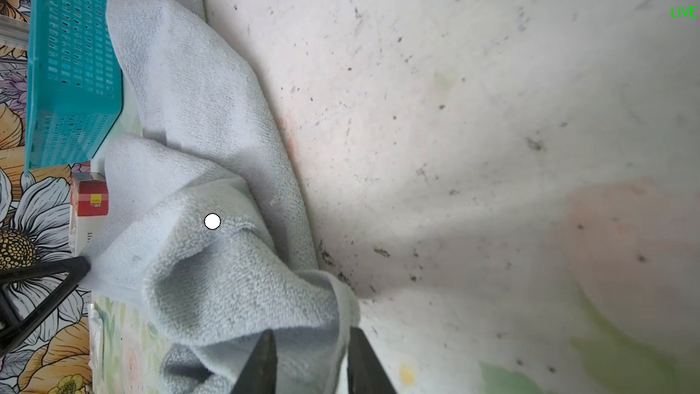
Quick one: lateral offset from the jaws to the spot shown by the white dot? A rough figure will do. left 5 centimeters
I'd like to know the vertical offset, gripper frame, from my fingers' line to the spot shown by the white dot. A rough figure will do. up 1 centimeter
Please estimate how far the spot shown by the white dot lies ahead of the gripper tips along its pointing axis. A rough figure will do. approx. 5 centimeters
